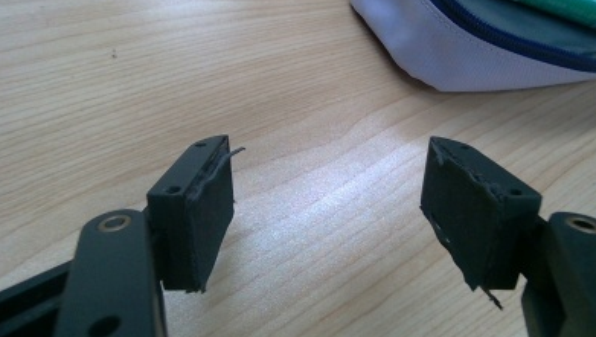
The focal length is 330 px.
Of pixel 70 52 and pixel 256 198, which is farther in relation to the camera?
pixel 70 52

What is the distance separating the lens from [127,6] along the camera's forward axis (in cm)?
17.6

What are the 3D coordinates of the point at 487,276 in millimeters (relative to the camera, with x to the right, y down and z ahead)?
(43, 25, 74)

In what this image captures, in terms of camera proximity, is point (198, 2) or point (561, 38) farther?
point (561, 38)

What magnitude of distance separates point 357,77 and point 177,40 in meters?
0.095

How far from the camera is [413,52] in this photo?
162 millimetres

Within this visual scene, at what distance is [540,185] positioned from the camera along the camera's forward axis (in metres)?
0.155

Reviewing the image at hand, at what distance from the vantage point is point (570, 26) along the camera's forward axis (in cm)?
21.9

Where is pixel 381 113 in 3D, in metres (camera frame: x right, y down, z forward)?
(0.042, -0.027, 0.164)

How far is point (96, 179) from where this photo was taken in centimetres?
12.8

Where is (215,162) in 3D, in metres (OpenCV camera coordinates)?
(-0.021, -0.002, 0.086)

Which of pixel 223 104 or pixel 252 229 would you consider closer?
pixel 252 229

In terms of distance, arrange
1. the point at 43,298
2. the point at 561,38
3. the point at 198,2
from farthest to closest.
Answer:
1. the point at 561,38
2. the point at 198,2
3. the point at 43,298

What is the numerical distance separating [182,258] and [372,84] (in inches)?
5.35

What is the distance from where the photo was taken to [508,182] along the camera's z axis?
2.89 inches

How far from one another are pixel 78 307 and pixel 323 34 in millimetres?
175

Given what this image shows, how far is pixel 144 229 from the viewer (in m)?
0.067

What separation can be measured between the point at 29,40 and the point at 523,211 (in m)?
0.206

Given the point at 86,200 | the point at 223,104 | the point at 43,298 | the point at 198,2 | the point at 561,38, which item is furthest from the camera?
the point at 561,38

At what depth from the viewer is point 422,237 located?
134mm

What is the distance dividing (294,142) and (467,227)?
84mm

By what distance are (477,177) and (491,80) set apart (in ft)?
0.349

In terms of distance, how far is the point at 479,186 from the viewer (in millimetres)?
75
